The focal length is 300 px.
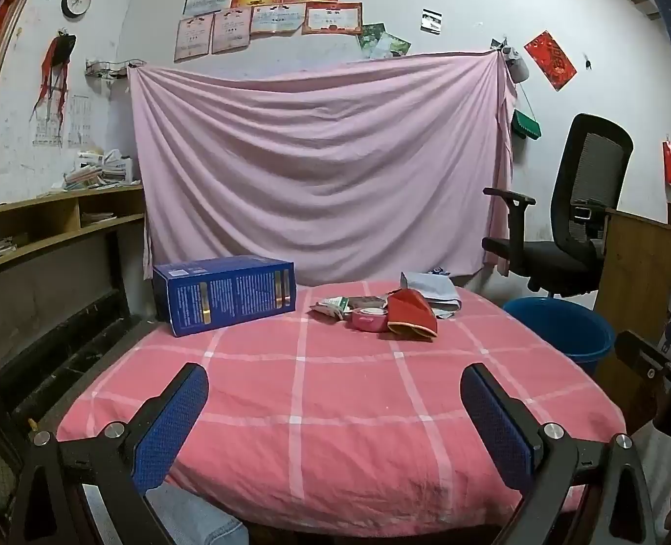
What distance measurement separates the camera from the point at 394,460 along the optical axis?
0.172m

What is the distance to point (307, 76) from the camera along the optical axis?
1.063 metres

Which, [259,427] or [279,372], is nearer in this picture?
[259,427]

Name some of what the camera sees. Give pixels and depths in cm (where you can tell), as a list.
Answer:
- pink tape roll (369, 318): 35.4 cm
- tabletop (354, 390): 24.7 cm
- pale grey folded packet (430, 290)
- small crumpled white-and-green wrapper (330, 306): 40.5 cm
- red pouch (412, 315): 34.5 cm
- blue box (225, 300): 35.5 cm

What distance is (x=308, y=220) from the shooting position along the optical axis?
1.244 metres

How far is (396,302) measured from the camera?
1.208 feet

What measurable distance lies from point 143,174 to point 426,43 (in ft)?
4.626

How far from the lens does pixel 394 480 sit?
0.161 metres

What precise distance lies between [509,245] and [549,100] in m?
1.032

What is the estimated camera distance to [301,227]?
4.071ft

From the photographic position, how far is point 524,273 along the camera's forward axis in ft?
2.769

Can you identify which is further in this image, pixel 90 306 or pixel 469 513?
pixel 90 306

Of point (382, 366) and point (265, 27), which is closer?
point (382, 366)

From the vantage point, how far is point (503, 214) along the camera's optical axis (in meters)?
1.189

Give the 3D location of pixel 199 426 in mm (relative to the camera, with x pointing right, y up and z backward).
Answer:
(-106, -120, -195)

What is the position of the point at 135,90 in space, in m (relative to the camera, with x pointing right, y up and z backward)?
(-0.914, 0.852, -0.964)

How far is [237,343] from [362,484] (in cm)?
21.4

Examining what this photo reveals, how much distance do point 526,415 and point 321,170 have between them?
120.6cm
